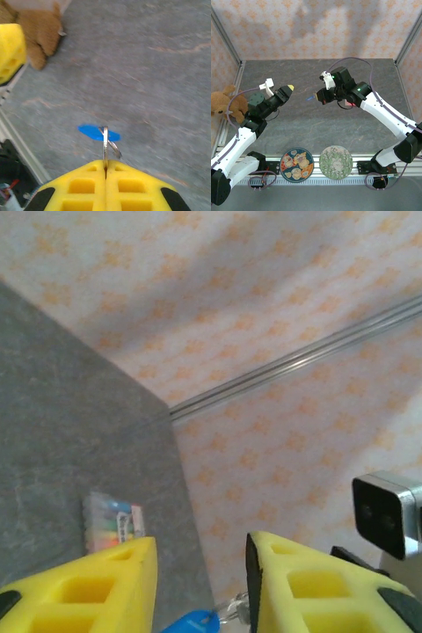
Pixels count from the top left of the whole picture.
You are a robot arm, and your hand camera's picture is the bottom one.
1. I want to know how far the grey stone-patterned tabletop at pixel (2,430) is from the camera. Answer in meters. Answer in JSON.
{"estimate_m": 0.397}
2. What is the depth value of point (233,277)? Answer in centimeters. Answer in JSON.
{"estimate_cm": 63.6}
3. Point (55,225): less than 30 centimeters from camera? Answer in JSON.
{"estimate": false}
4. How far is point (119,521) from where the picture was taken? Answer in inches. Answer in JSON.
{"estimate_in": 19.8}
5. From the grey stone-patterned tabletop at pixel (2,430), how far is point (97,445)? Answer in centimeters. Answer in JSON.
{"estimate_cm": 18.3}
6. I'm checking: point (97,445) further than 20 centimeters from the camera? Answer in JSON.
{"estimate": true}
